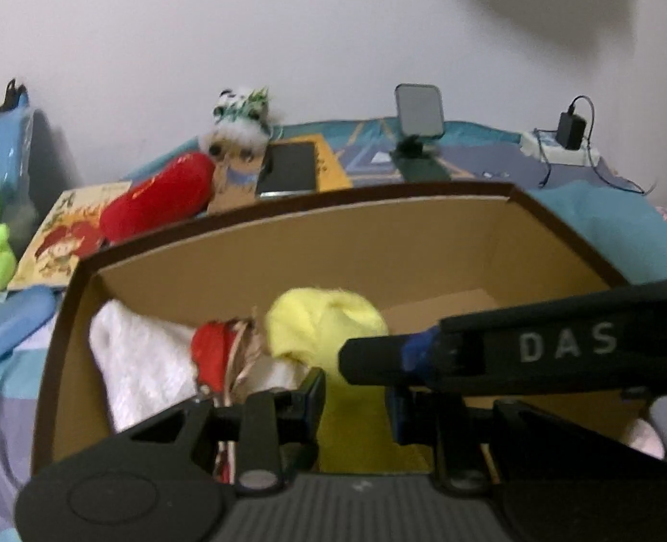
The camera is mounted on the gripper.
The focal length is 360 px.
> Which of pixel <219, 263> or pixel <320, 150> is the shorter distance from the camera?
pixel <219, 263>
> Depth reading at pixel <469, 263>? Report lengths in inches. Digits only.
11.0
> Depth-wise, pixel <274, 385> or pixel <259, 192>: which comes first?
pixel <274, 385>
> Which is at a greater distance from the camera, pixel <478, 267> or pixel <343, 143>?
pixel <343, 143>
